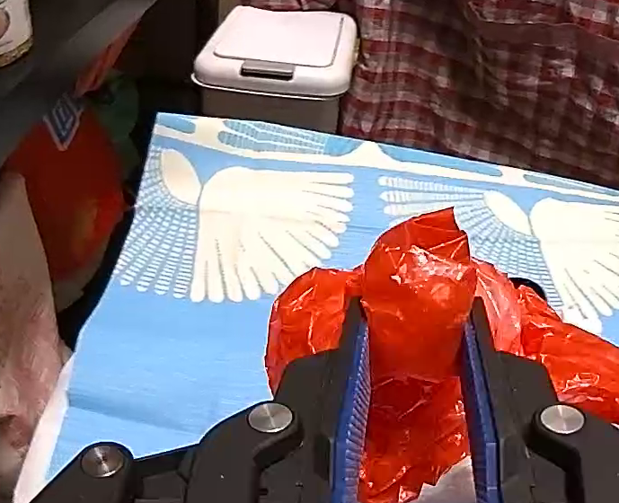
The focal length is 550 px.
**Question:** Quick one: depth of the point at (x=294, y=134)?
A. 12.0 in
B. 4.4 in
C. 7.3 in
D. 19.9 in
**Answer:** D

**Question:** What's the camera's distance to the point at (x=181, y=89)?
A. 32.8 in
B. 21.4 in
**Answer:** A

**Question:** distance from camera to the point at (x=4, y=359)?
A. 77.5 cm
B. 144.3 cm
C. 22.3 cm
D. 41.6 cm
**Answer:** D

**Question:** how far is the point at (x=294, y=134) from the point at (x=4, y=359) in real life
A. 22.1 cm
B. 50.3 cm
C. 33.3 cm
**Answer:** C

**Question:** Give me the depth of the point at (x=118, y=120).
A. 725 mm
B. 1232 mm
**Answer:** A

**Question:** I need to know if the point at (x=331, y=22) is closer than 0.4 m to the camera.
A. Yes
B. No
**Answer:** B

